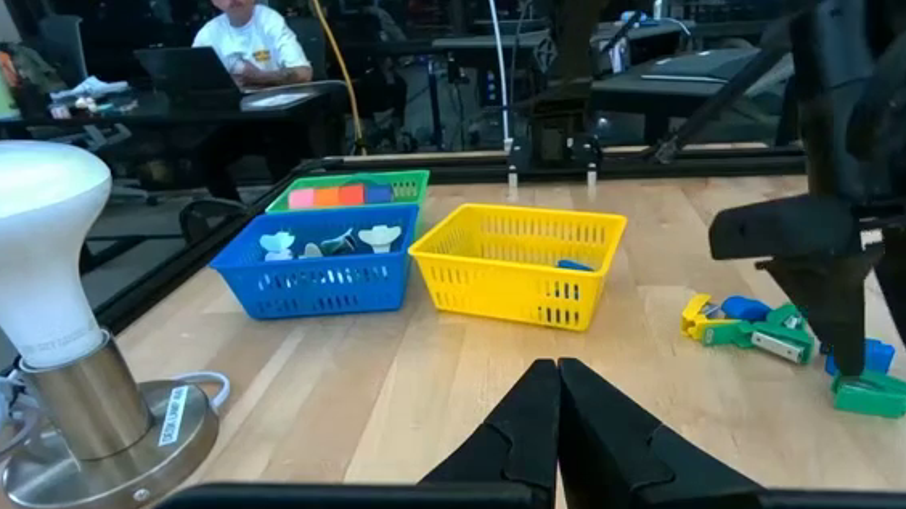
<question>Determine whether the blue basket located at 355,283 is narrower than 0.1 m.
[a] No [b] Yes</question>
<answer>[a]</answer>
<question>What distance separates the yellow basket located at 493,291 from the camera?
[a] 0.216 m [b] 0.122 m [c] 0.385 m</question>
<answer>[c]</answer>
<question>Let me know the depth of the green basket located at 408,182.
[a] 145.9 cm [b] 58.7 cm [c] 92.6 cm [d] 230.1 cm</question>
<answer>[b]</answer>
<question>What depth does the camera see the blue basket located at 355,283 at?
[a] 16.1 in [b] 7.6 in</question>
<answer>[a]</answer>
